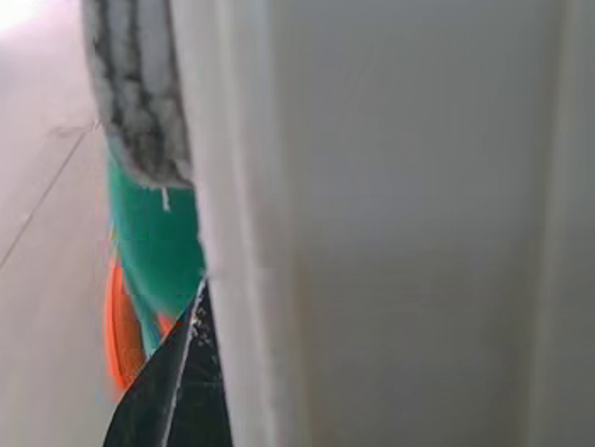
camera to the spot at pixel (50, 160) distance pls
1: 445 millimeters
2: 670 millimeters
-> 1
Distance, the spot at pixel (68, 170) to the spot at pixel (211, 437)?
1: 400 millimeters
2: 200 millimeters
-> 1
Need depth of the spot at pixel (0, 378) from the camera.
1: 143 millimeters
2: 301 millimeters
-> 2
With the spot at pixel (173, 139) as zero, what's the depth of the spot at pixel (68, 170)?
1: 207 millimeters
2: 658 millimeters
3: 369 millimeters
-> 3
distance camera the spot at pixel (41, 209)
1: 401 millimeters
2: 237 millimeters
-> 1
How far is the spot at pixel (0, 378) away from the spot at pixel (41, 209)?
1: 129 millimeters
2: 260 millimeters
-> 1
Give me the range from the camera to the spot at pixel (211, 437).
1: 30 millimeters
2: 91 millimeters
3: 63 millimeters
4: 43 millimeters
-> 3
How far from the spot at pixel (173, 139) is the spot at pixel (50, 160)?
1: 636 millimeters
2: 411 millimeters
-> 2
